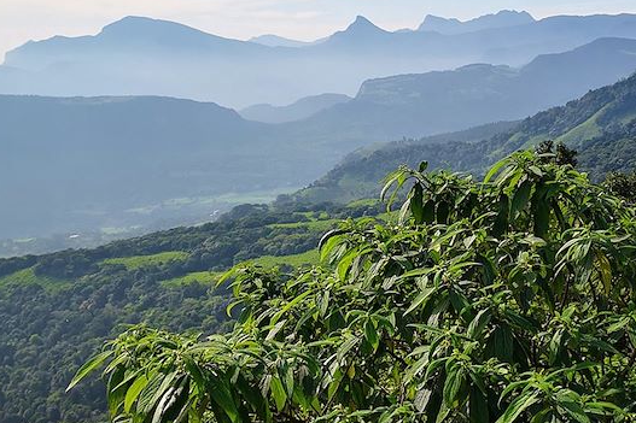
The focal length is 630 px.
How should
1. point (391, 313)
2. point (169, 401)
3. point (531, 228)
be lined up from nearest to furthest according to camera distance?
point (169, 401)
point (391, 313)
point (531, 228)

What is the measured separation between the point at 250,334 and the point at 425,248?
1.28 metres

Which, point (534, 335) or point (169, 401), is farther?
point (534, 335)

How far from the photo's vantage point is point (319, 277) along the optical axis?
3.80 metres

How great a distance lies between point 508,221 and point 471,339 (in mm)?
1496

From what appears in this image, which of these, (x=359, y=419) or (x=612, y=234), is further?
(x=612, y=234)

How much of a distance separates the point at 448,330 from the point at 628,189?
27195 mm

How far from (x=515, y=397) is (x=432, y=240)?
4.52ft

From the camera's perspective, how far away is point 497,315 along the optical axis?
9.47ft

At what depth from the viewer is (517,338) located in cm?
310

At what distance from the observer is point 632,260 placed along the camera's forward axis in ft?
10.7

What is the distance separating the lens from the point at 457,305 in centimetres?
299

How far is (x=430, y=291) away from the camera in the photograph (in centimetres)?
297

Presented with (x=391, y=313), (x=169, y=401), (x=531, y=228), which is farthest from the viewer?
(x=531, y=228)

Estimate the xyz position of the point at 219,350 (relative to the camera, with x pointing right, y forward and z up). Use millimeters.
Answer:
(-405, 2660, -572)

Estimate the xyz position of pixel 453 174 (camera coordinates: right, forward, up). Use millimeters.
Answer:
(954, 4411, 263)

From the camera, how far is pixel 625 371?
3.14 metres

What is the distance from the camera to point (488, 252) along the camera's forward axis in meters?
3.79

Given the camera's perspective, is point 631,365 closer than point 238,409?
No

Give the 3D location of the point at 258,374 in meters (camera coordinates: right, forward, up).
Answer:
(-0.25, 2.74, -0.69)

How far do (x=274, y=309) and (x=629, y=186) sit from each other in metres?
27.1

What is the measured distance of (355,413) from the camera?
2.43 m

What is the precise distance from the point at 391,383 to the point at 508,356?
1.57 m
